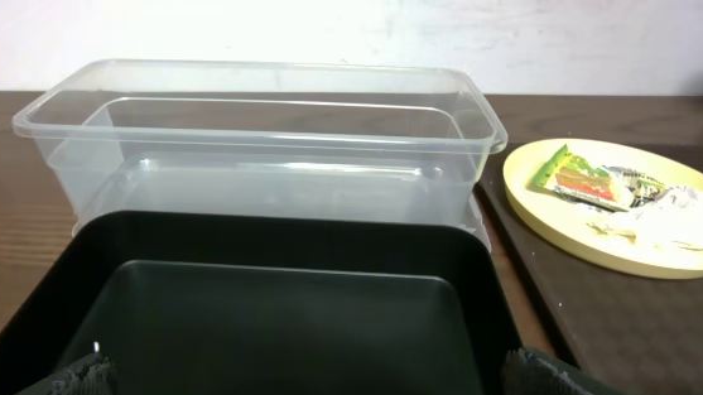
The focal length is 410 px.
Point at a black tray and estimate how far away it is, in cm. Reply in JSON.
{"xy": [302, 336], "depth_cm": 25.5}
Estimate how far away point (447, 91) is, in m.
0.338
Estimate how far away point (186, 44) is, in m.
0.536
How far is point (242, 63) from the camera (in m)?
0.350
